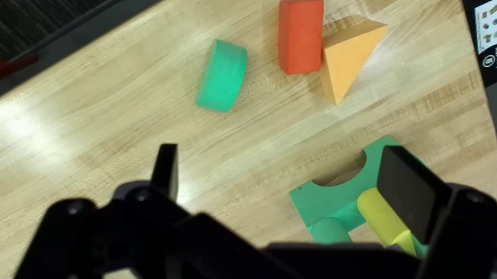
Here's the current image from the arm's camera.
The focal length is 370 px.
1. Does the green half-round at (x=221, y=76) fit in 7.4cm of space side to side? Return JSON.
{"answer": true}
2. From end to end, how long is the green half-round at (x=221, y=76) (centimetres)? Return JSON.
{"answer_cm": 7.7}
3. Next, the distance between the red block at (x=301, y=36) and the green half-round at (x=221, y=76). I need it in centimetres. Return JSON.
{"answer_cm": 9.3}
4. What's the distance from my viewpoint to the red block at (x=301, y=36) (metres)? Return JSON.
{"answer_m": 0.384}
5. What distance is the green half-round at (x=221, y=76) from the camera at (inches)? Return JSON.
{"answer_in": 15.5}
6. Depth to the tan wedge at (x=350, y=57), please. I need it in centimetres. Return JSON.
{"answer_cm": 40.1}
